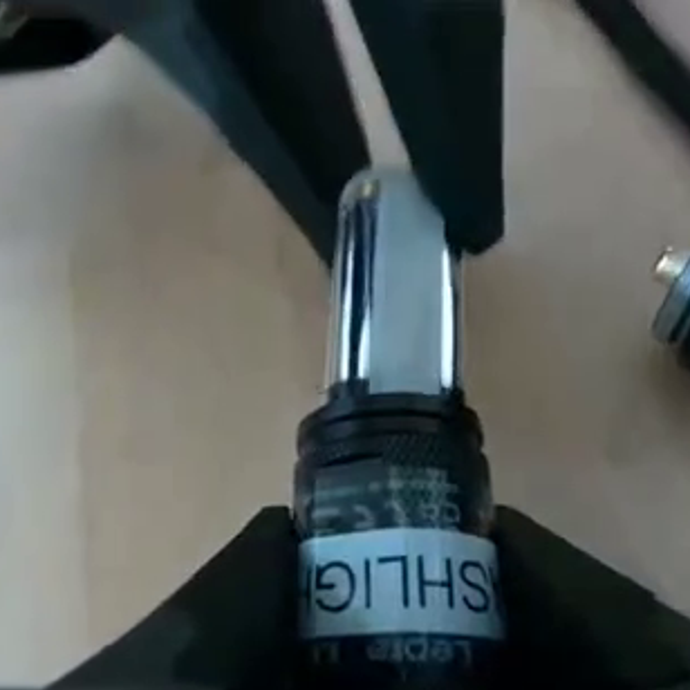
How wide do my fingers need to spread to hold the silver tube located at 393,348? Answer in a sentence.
The width across the silver tube located at 393,348 works out to 0.019 m.

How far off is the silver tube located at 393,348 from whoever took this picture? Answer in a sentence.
The z-distance from the camera to the silver tube located at 393,348 is 0.100 m.

